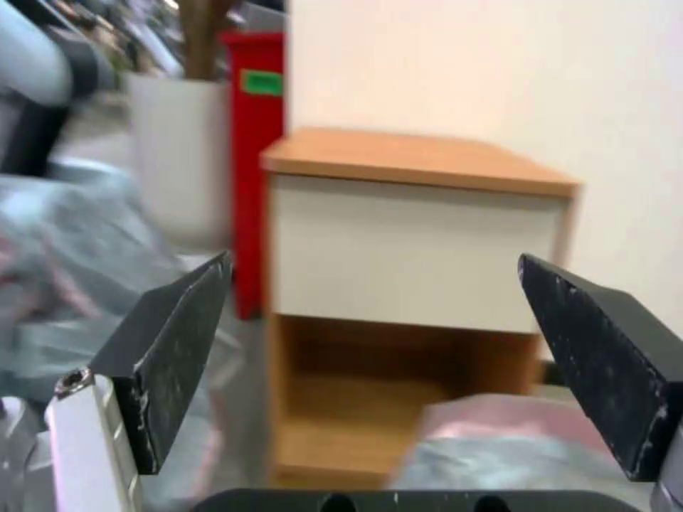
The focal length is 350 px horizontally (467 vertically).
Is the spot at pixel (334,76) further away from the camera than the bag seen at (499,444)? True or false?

true

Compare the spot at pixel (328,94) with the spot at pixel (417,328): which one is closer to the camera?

spot at pixel (328,94)

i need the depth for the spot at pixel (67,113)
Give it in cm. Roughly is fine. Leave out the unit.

106

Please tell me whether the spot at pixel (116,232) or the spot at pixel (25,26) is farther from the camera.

spot at pixel (25,26)

